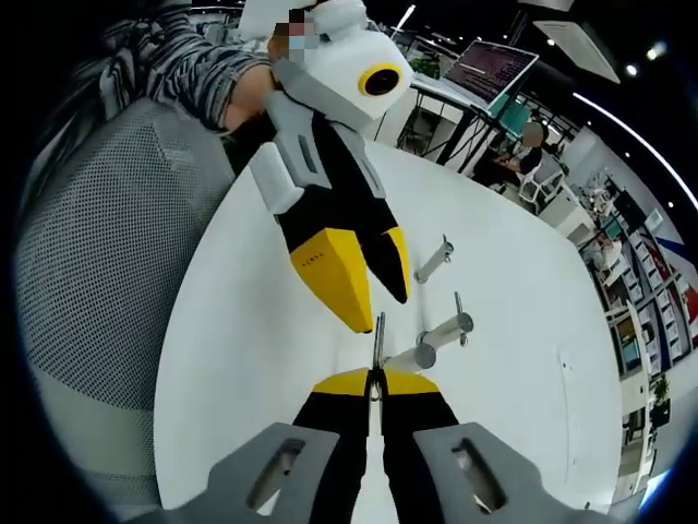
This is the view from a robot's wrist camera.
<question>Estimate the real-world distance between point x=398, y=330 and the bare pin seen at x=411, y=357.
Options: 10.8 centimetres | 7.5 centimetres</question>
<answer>7.5 centimetres</answer>
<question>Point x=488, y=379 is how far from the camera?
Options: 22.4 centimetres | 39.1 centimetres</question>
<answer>22.4 centimetres</answer>
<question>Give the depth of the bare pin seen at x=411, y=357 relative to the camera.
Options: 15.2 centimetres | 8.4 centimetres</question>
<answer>15.2 centimetres</answer>
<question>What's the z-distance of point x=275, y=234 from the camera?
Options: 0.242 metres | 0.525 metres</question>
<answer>0.242 metres</answer>
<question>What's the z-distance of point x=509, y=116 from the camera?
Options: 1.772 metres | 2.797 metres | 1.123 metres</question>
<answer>1.123 metres</answer>
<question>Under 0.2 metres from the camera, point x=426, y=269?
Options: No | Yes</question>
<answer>No</answer>
